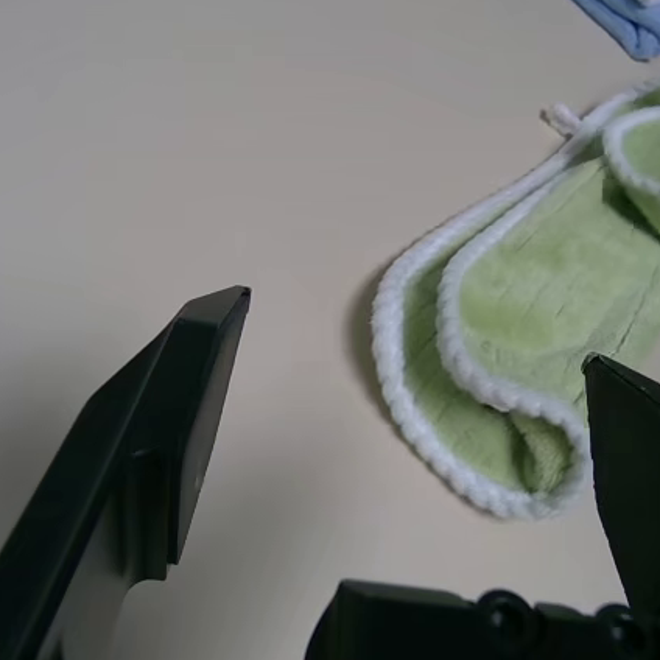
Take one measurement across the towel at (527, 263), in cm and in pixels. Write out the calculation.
Actual span ≈ 11.4 cm
Edges: (452, 221), (656, 334)
Span in the image = √((656 - 452)² + (334 - 221)²) = 233 px
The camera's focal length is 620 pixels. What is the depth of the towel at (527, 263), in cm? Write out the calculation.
Depth = focal length · actual span / span in the image = 620 · 11.4 / 233 = 30.3 cm
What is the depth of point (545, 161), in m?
0.360
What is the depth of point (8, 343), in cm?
19.1
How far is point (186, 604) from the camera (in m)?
0.177
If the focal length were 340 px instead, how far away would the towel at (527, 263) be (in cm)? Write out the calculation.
Depth = focal length · actual span / span in the image = 340 · 11.4 / 233 = 16.6 cm
